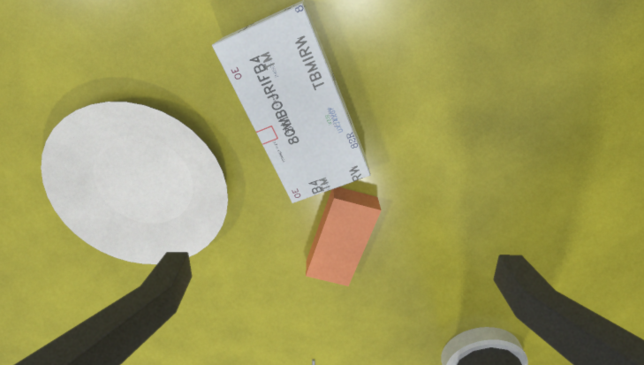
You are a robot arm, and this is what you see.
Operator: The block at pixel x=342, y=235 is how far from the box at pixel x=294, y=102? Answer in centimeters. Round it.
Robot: My estimate is 14cm.
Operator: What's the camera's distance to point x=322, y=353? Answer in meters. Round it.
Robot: 0.47m, roughly.
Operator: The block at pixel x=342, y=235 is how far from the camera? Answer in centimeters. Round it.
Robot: About 37cm from the camera.
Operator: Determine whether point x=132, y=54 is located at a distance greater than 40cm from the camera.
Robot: Nope
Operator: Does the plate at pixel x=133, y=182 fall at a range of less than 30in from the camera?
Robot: Yep
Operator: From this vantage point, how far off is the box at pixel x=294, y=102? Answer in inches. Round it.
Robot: Approximately 12in.
